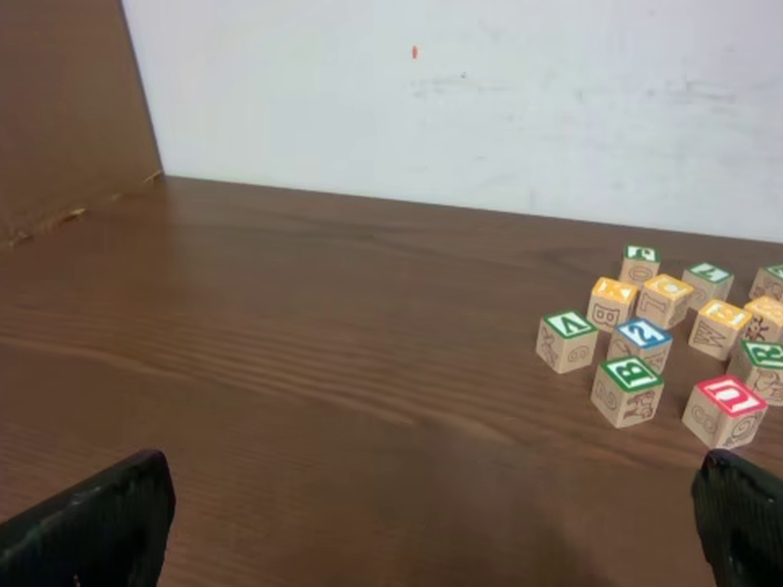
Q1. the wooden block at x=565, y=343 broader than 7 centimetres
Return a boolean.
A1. False

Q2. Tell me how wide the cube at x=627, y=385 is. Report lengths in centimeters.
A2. roughly 4.6 centimetres

